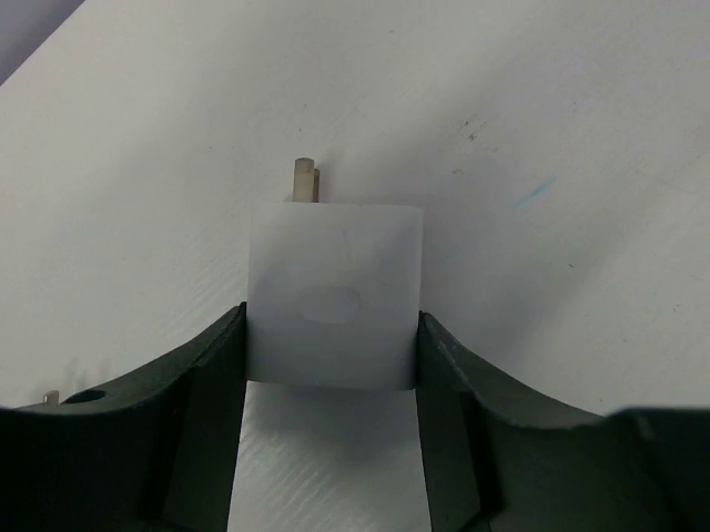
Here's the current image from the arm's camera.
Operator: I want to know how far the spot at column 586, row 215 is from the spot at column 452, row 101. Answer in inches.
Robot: Roughly 2.5 inches in a straight line.
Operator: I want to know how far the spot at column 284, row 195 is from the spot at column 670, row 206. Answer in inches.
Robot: Roughly 5.4 inches in a straight line.
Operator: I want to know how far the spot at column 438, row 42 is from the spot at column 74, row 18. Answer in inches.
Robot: Roughly 5.3 inches in a straight line.
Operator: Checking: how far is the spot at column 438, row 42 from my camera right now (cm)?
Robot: The camera is 15.6 centimeters from the spot at column 438, row 42.
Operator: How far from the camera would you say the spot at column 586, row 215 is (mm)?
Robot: 153 millimeters, roughly.
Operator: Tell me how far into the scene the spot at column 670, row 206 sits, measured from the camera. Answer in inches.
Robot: Estimated at 6.0 inches.
